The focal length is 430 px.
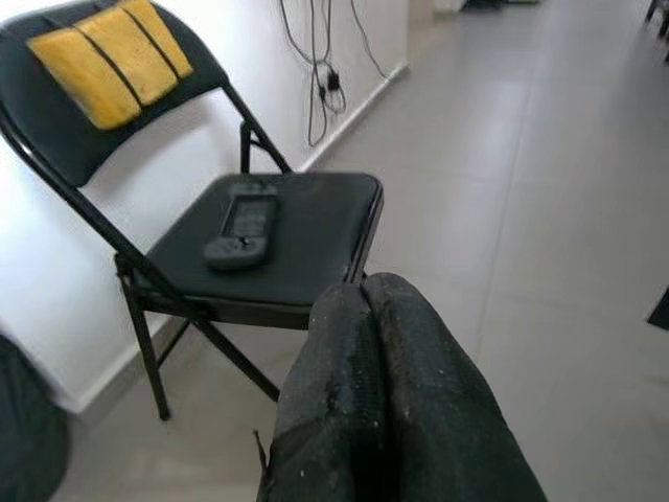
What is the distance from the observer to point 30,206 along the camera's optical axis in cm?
67.2

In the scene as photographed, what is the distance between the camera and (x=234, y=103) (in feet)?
2.719

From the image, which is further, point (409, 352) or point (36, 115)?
point (36, 115)

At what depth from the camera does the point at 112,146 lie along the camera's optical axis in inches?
23.18

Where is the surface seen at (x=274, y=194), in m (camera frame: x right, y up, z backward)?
(-0.121, 0.103, -0.756)

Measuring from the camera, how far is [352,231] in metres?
0.695

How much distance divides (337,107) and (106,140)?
1149mm

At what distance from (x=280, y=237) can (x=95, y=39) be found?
37.4cm

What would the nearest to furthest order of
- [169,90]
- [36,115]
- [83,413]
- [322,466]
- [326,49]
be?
[322,466] < [36,115] < [169,90] < [83,413] < [326,49]

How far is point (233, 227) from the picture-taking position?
69.3 centimetres

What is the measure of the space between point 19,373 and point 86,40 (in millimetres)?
574

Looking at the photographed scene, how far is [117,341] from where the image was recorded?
90.4 centimetres

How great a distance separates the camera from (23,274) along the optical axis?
0.686 m

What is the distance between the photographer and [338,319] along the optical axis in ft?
0.245

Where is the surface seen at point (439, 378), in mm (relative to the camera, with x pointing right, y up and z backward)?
(14, -19, -63)

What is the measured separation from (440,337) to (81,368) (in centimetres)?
96.5

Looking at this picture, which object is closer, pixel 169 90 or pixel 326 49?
pixel 169 90

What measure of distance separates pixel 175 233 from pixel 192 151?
0.314 meters

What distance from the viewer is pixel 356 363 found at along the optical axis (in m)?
0.065

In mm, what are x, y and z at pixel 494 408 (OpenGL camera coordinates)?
(23, -23, -63)

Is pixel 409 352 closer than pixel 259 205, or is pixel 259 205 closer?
pixel 409 352

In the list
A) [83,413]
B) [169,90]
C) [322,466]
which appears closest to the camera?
[322,466]

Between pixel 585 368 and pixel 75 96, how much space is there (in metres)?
1.042
